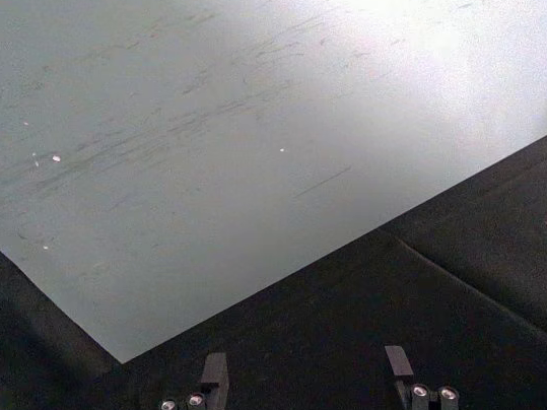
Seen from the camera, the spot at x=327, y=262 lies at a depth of 422 mm.
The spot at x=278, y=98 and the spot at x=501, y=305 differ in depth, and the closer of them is the spot at x=501, y=305.
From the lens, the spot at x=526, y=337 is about 281 mm away.
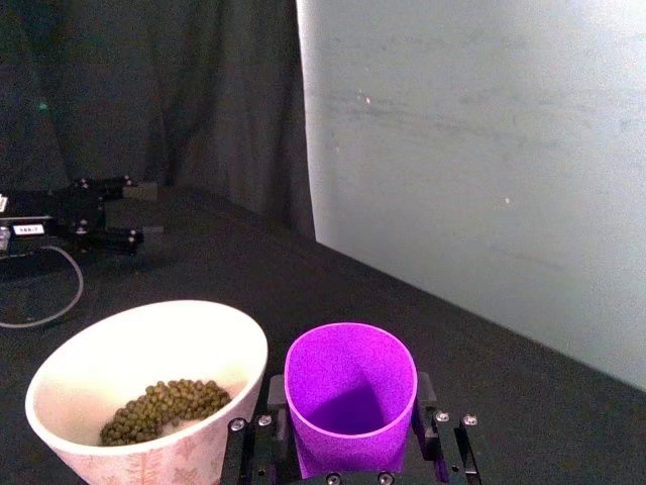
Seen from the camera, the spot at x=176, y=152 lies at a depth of 862 mm.
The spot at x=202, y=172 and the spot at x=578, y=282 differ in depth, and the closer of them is the spot at x=578, y=282.
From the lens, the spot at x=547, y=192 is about 608 mm away.
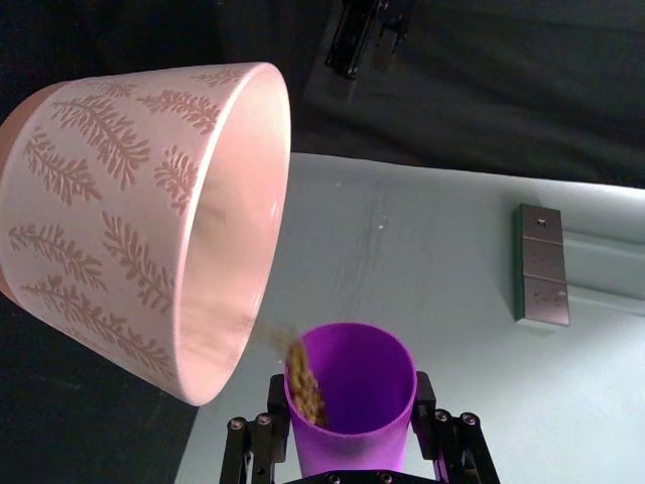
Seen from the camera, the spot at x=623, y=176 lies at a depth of 862 mm.
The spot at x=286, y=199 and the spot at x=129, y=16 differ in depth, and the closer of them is the spot at x=129, y=16.
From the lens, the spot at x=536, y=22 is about 668 mm away.
